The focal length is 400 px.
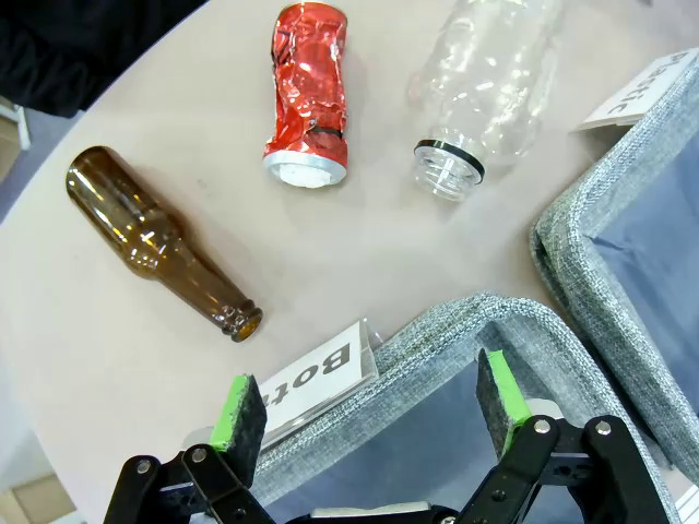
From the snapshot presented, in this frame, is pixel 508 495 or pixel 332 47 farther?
pixel 332 47

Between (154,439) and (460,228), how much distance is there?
0.278 meters

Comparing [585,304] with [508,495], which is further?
[585,304]

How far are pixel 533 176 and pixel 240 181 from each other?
20.4 cm

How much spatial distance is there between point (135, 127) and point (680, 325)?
0.462 meters

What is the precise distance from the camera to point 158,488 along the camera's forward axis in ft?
0.273

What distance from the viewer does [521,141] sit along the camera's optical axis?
245mm

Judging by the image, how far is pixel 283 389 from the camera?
22.5 centimetres

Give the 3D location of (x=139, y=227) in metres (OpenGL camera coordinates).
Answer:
(-0.143, 0.027, -0.242)

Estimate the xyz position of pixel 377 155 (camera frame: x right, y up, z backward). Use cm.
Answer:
(1.8, 7.6, -26.0)

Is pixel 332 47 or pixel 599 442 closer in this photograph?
pixel 599 442

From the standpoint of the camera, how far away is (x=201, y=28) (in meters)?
0.298

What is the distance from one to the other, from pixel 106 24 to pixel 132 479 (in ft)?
1.404

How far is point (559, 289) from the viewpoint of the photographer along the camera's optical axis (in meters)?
0.221

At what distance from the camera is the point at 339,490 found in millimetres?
239

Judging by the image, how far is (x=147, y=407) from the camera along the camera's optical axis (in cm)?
27.1

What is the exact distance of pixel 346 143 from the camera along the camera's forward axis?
0.788 ft
